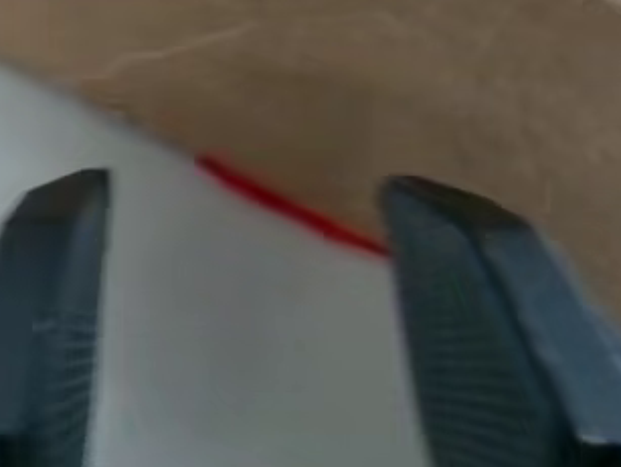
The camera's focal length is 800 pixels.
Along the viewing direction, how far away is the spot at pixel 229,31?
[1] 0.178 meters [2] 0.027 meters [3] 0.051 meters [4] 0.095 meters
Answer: [4] 0.095 meters
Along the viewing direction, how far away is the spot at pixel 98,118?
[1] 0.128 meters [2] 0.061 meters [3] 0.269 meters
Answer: [1] 0.128 meters
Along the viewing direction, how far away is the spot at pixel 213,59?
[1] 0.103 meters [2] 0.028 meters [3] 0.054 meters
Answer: [1] 0.103 meters
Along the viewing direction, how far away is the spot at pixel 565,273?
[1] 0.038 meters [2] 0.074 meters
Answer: [2] 0.074 meters
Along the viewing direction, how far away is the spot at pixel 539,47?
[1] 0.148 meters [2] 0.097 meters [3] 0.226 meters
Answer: [2] 0.097 meters
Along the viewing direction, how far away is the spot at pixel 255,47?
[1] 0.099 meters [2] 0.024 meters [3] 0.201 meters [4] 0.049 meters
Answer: [1] 0.099 meters
